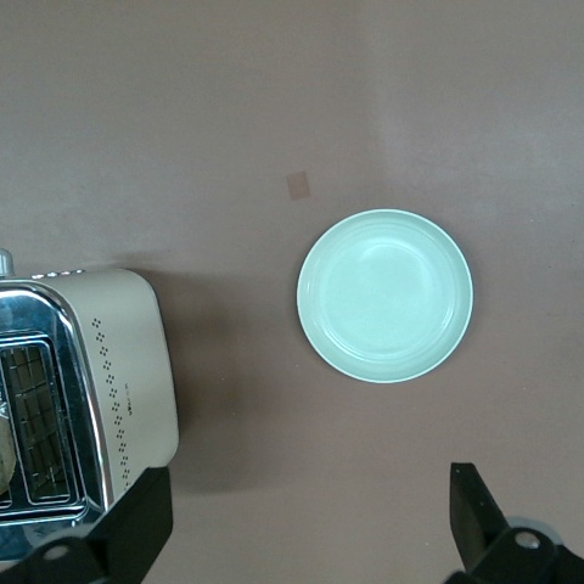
Going sideways, which direction moves the gripper toward the toaster: right or left?
left
After the gripper moves 9 centimetres in its pointing direction, are the fingertips beyond the point level with the toaster? Reply YES or NO.
NO
